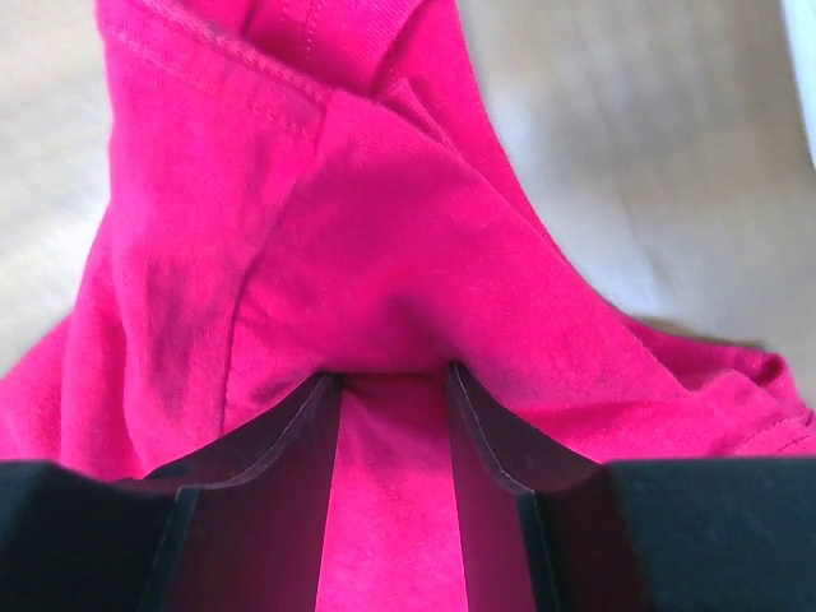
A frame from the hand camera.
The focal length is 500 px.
[INFO] fingertip distance (the red cloth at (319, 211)): 2.0in
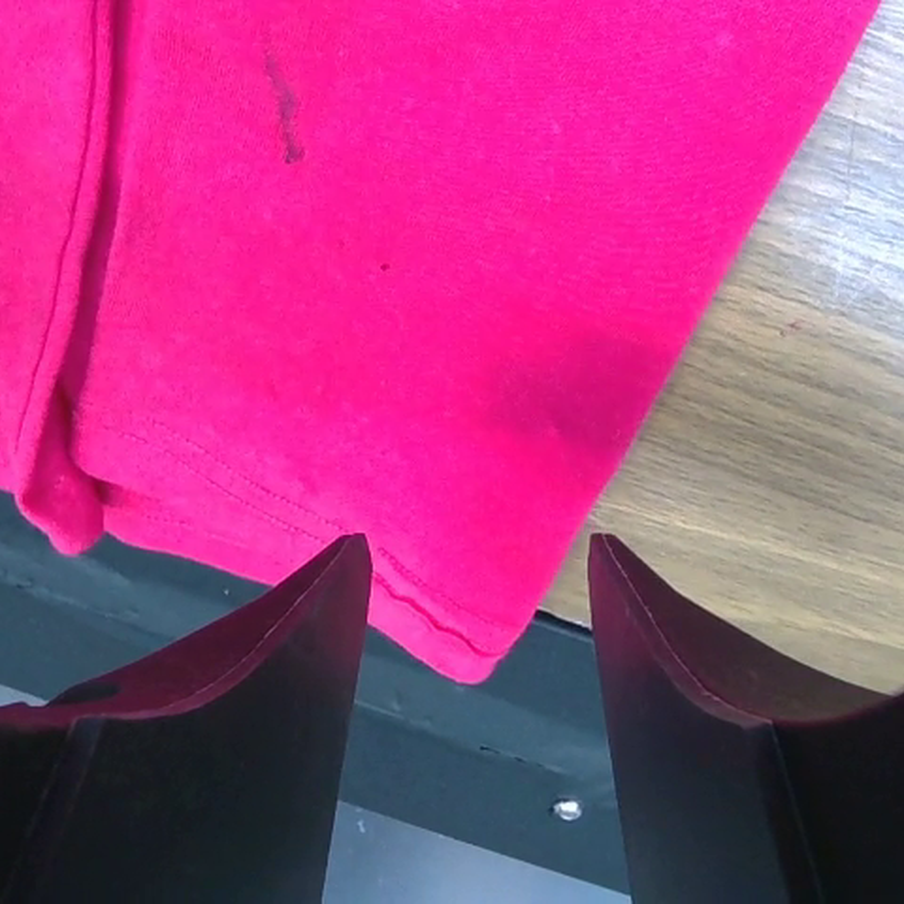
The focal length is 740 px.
[INFO] fingertip distance (the red cloth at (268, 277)): 3.1in
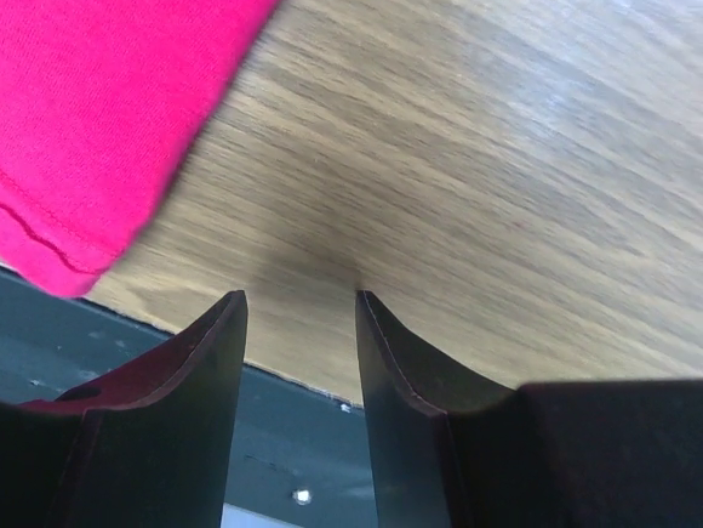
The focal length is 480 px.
[INFO] fingertip distance (the red cloth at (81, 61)): 3.5in
